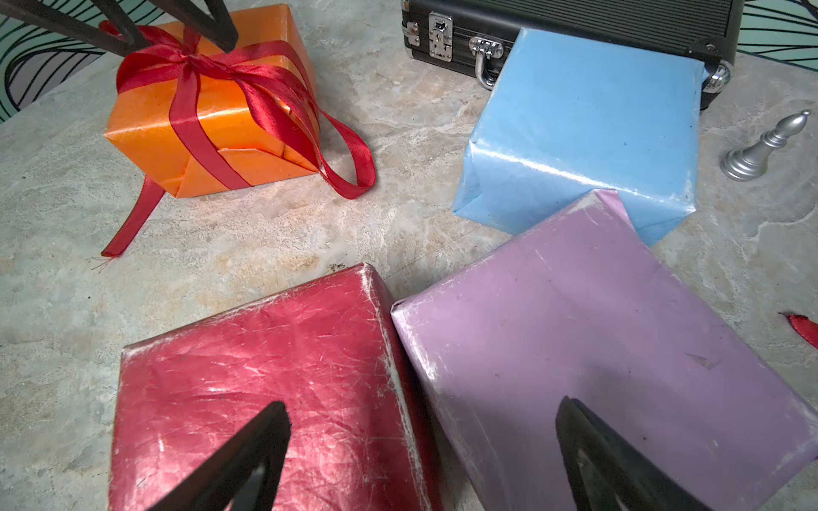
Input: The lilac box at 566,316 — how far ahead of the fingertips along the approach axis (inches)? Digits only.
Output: 2.0
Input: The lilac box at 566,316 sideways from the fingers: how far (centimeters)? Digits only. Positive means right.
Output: 7.2
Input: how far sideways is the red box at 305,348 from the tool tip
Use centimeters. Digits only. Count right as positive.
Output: -5.6
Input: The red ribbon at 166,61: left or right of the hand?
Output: left
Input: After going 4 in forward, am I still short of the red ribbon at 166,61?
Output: Yes
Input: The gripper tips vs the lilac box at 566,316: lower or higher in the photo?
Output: Lower
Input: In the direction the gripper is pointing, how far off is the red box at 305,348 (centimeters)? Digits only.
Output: 4.4
